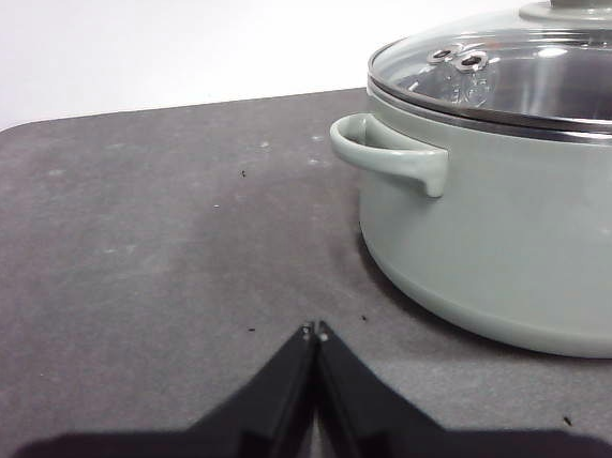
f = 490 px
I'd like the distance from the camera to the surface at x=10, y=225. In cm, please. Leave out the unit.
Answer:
45.3
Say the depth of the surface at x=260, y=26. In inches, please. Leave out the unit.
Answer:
28.3
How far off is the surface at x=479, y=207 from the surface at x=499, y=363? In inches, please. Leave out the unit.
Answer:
3.8
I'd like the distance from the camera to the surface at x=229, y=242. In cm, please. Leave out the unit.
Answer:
39.9
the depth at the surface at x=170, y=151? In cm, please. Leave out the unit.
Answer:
58.6
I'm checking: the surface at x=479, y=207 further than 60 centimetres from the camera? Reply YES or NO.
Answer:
NO.
